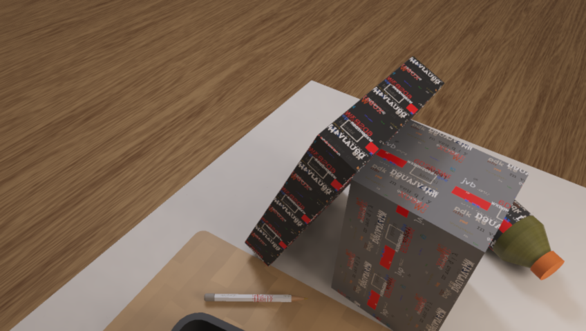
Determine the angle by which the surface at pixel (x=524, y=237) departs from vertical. 46°.
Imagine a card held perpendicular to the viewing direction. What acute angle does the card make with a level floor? 46°.
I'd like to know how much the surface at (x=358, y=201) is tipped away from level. 90°.
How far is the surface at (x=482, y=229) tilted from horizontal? 0°.
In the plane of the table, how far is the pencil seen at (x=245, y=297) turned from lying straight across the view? 0°.
